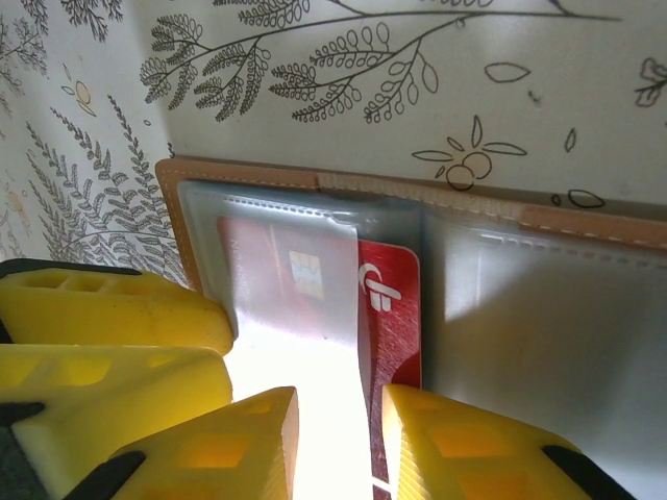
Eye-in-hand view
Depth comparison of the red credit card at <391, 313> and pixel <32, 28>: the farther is pixel <32, 28>.
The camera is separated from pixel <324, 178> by 3.6 inches.
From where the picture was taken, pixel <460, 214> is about 3.0 inches away.
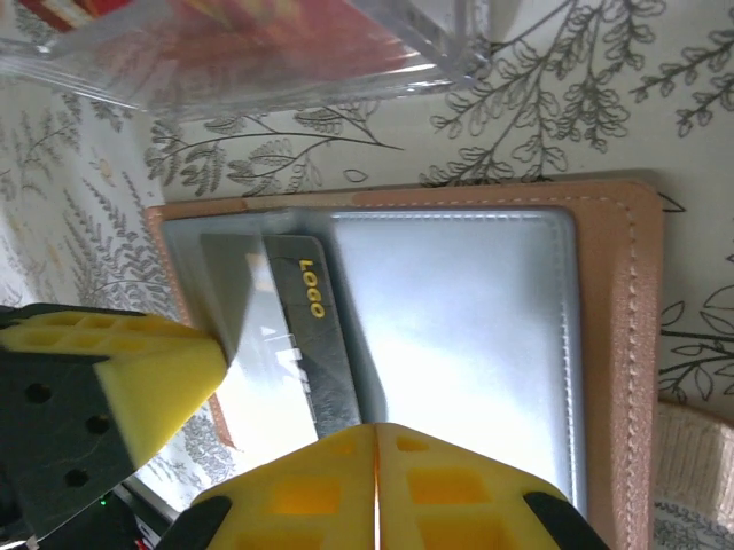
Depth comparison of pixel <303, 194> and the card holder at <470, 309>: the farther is pixel <303, 194>.
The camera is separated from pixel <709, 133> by 2.4 inches.
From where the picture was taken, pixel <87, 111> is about 6.8 inches away.
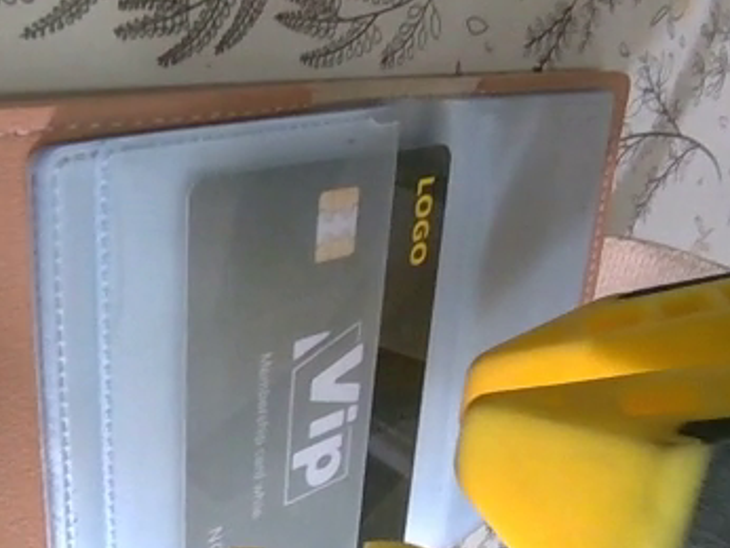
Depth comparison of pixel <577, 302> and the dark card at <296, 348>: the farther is pixel <577, 302>.
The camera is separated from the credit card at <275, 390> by 4.9 inches.
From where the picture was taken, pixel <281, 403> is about 5.0 inches away.
